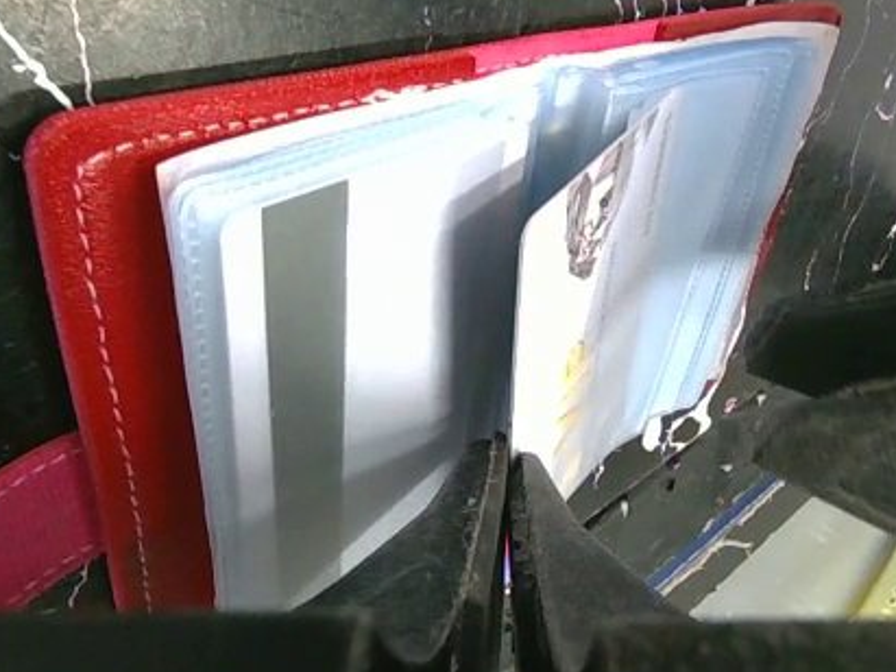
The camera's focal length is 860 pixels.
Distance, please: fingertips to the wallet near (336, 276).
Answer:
about 2 in
